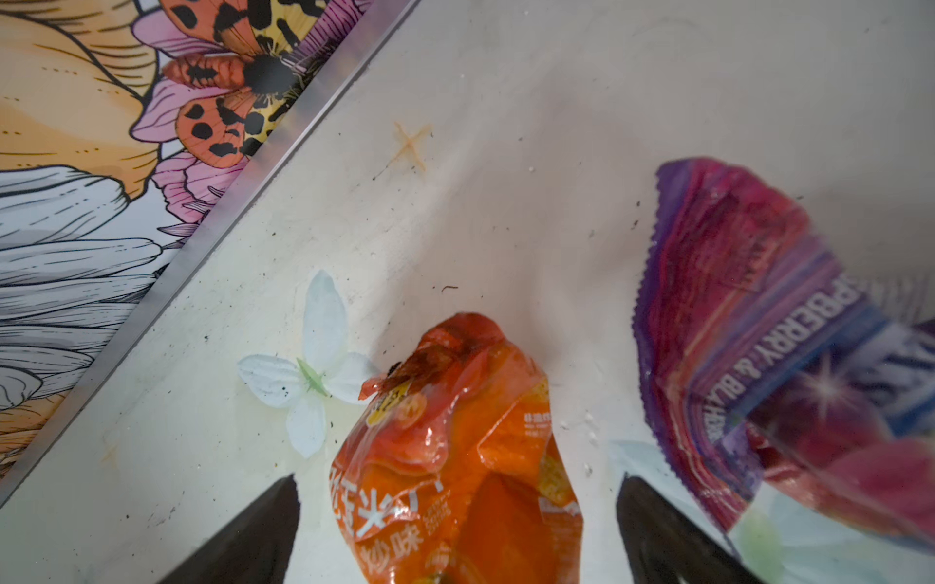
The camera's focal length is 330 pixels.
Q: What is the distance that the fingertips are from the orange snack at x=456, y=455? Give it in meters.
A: 0.012 metres
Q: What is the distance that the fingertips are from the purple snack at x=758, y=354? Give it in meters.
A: 0.084 metres
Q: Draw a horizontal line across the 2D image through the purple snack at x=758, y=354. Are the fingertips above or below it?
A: below
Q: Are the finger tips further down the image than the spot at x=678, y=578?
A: no
